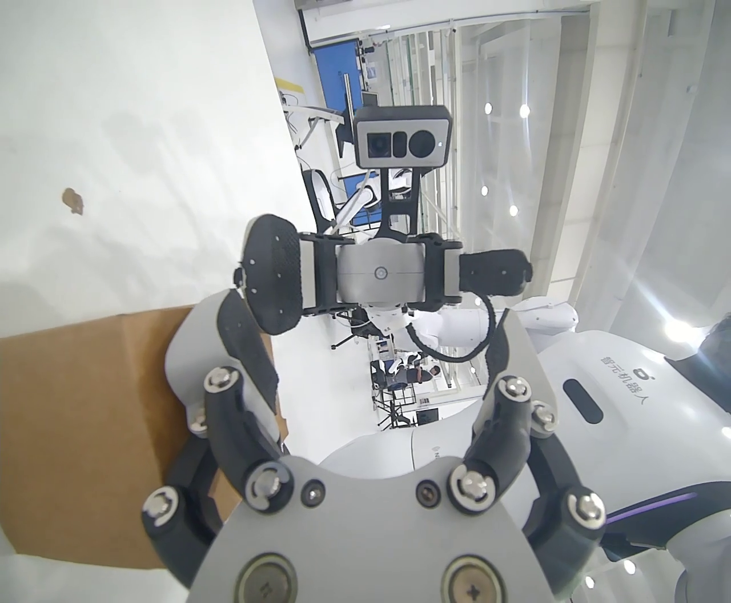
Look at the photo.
From the camera, how far is the point at [218, 287]? Reply in plain English. Maybe 9.9 inches.
From the camera, how far is the point at [562, 151]? Reply in plain English. Maybe 175.1 inches.
From the camera, how far is the point at [513, 237]? Reply in plain English. Maybe 238.6 inches.
From the camera, how far is the point at [220, 280]? Reply in plain English. Maybe 10.0 inches.
From the camera, how far is the point at [416, 144]? Reply in plain English. Maybe 7.3 inches.
From the camera, how far is the point at [571, 357]? Reply in plain English. Maybe 16.1 inches.
